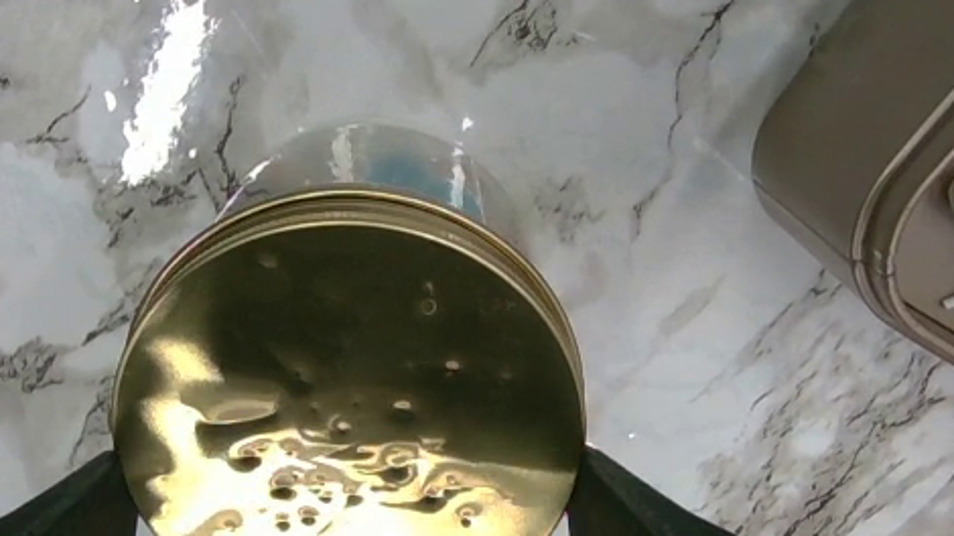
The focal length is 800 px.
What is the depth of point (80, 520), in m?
0.117
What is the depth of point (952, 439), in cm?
21.1
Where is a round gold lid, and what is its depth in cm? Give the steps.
Position in the image: (348, 411)
Endpoints: (126, 352), (577, 464)
Apparent size = √((577 - 126)² + (464 - 352)²) = 465 px
Physical size ≈ 7.8 cm
Distance = focal length · physical size / apparent size = 800 · 7.8 / 465 = 13.4 cm
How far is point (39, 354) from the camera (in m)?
0.219
